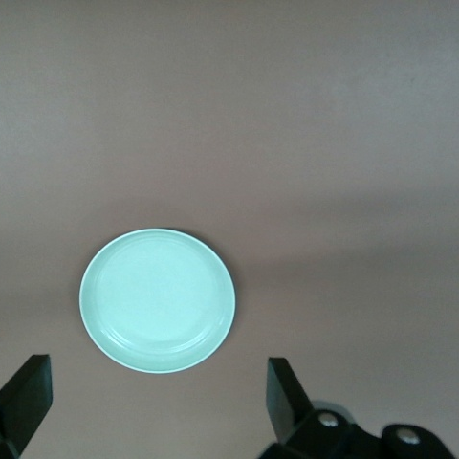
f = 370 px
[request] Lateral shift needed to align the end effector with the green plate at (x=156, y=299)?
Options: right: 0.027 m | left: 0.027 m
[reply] left: 0.027 m
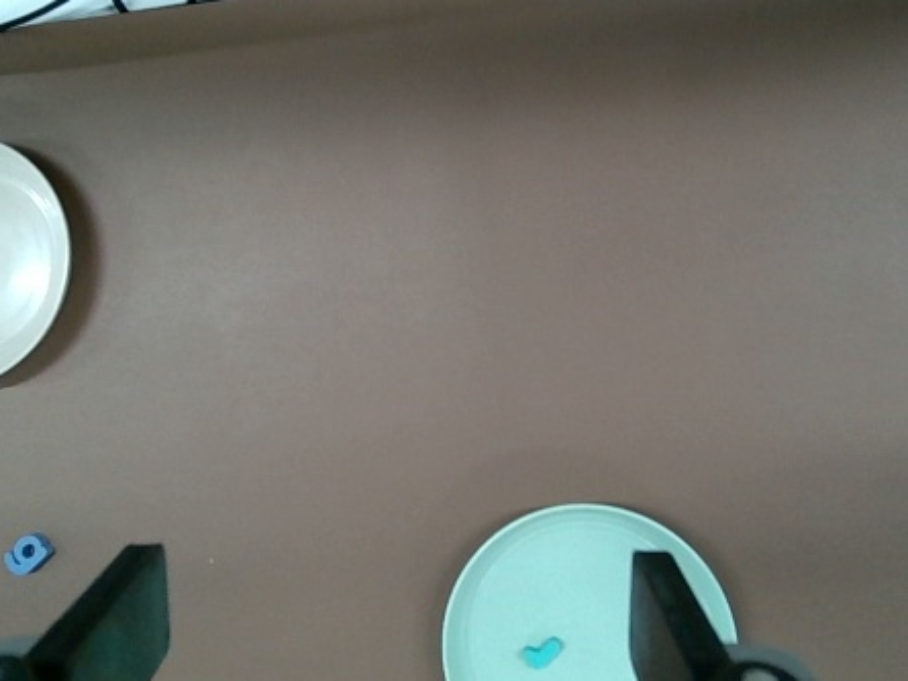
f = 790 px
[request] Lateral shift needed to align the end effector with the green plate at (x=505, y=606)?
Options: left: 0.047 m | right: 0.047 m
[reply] right: 0.047 m
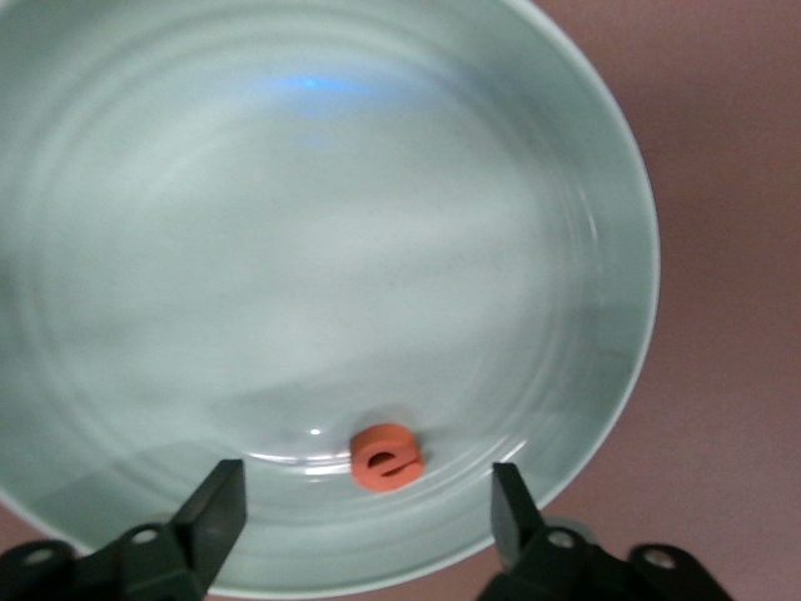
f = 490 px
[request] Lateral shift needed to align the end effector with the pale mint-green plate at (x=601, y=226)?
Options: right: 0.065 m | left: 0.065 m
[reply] right: 0.065 m
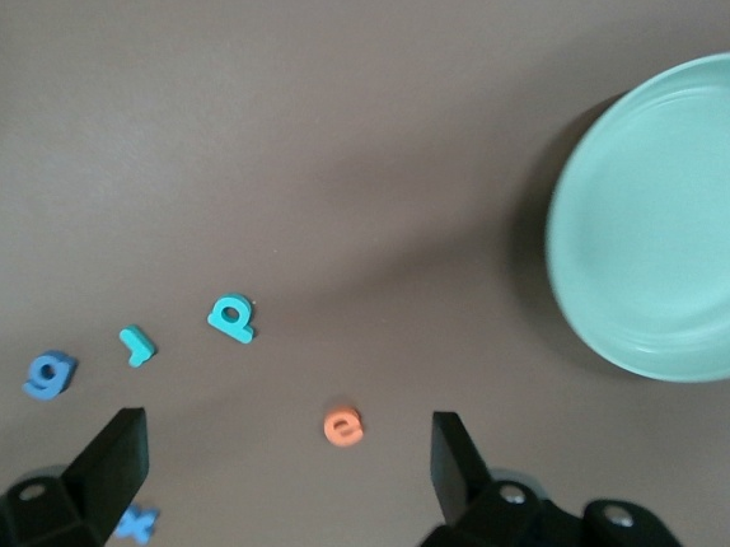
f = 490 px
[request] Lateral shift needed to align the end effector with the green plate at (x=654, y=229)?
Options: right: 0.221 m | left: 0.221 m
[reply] right: 0.221 m
